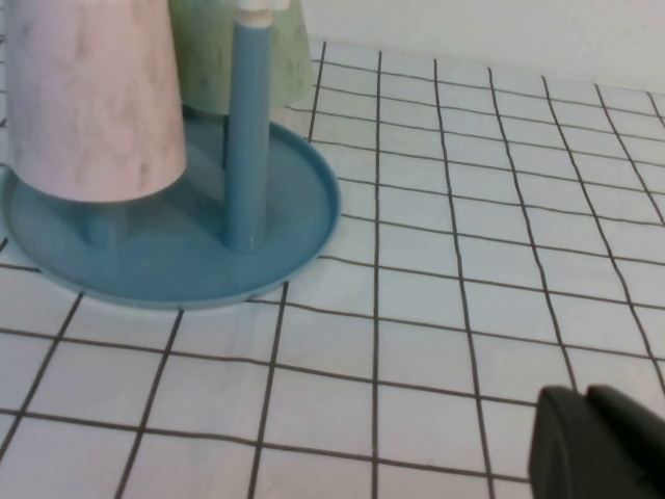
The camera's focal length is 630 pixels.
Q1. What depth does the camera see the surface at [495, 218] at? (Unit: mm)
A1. Roughly 401 mm

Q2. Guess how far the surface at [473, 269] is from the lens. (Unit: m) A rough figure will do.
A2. Roughly 0.36 m

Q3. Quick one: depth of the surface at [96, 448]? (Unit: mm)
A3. Roughly 252 mm

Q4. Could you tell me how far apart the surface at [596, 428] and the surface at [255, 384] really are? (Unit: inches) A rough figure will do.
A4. Roughly 8 in

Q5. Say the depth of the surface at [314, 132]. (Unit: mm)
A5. Roughly 448 mm

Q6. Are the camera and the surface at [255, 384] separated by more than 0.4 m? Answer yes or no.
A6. No

